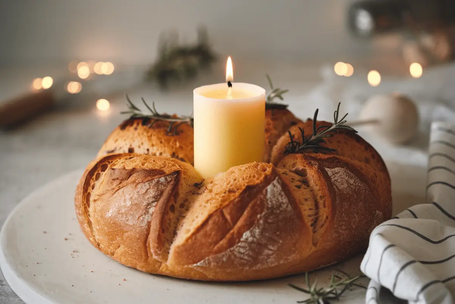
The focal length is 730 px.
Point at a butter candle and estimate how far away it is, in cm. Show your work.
Position in the image: (228, 125)
Opposite edges: (213, 176), (230, 65)
Span in the image = sqrt((230 - 213)^2 + (176 - 65)^2) = 112 px
Real span: about 9.1 cm
Distance = focal length * real span / span in the image = 730 * 9.1 / 112 = 59.3 cm
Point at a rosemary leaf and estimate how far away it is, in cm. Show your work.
Position in the image: (317, 135)
Opposite edges: (284, 152), (346, 121)
Span in the image = sqrt((346 - 284)^2 + (152 - 121)^2) = 69 px
Real span: about 6.0 cm
Distance = focal length * real span / span in the image = 730 * 6.0 / 69 = 63.5 cm
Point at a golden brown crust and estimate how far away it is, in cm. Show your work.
Position in the image: (236, 209)
Opposite edges: (79, 220), (391, 200)
Span in the image = sqrt((391 - 79)^2 + (220 - 200)^2) = 313 px
Real span: about 24.5 cm
Distance = focal length * real span / span in the image = 730 * 24.5 / 313 = 57.1 cm
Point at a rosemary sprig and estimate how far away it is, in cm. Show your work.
Position in the image: (156, 117)
Opposite edges: (121, 111), (192, 126)
Span in the image = sqrt((192 - 121)^2 + (126 - 111)^2) = 73 px
Real span: about 6.7 cm
Distance = focal length * real span / span in the image = 730 * 6.7 / 73 = 67.0 cm
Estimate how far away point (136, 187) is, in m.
0.578
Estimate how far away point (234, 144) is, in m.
0.598
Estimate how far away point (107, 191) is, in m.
0.595
